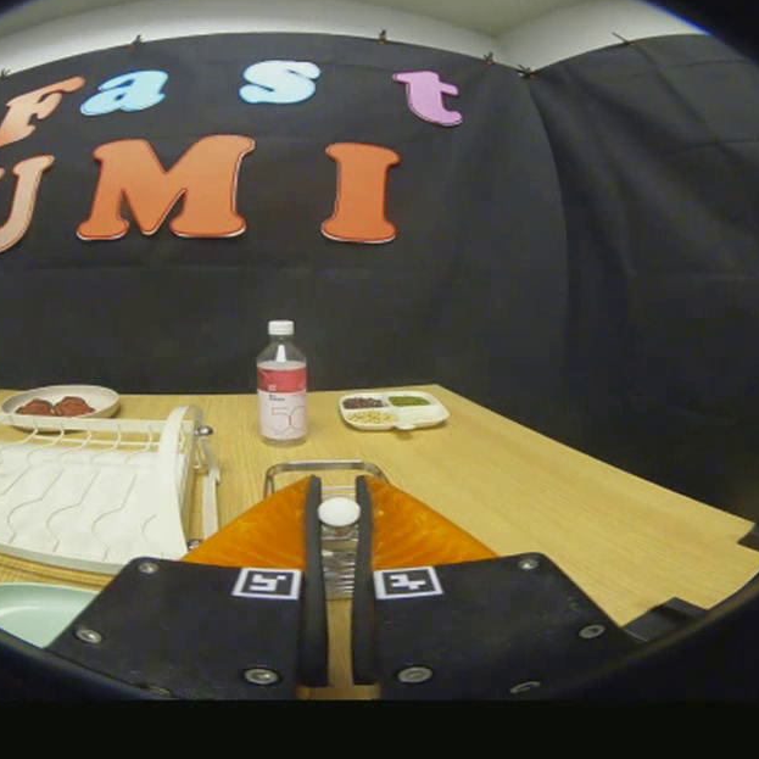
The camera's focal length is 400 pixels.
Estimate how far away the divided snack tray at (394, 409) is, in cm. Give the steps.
True span: about 16.7 cm
Edge pixels: (340, 412), (446, 409)
Span in pixels = sqrt((446 - 340)^2 + (412 - 409)^2) = 106 px
Distance = focal length * true span / span in pixels = 400 * 16.7 / 106 = 63.0 cm
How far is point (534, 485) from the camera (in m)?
0.35
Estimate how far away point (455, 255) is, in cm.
80.6
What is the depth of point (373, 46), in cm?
70.2
